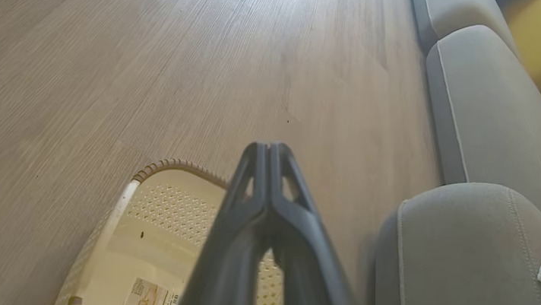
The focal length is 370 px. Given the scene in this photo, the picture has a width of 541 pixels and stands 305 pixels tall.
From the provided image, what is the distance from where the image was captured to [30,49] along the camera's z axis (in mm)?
516

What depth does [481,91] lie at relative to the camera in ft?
4.46

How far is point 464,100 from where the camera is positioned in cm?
139.7

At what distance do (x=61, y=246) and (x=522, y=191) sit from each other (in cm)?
114.2

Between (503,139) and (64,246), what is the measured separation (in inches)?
49.04

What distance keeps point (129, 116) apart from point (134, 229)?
179 mm

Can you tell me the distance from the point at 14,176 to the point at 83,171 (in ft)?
0.26

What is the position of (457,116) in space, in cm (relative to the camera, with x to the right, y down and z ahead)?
(70.6, -13.5, 137.5)

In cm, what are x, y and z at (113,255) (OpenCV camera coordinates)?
(-19.9, 12.9, 49.0)

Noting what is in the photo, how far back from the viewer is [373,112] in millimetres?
1181

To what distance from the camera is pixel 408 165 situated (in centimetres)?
121.1

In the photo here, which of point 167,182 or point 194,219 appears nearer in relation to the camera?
point 167,182

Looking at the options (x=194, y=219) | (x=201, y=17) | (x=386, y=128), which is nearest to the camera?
(x=194, y=219)

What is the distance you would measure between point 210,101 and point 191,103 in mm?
45

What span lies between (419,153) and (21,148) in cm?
118.9

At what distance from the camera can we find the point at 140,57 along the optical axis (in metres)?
0.64

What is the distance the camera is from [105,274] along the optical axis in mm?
476

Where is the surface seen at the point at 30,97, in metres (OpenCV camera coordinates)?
(-0.324, -0.074, 0.494)

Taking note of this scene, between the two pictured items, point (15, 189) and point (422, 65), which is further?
point (422, 65)

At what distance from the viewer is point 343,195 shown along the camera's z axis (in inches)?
35.52

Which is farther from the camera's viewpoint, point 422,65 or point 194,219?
point 422,65

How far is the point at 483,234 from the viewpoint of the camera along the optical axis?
2.136 ft

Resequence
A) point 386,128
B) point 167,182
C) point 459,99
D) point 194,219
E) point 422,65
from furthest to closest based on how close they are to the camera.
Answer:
point 422,65 > point 459,99 > point 386,128 > point 194,219 > point 167,182
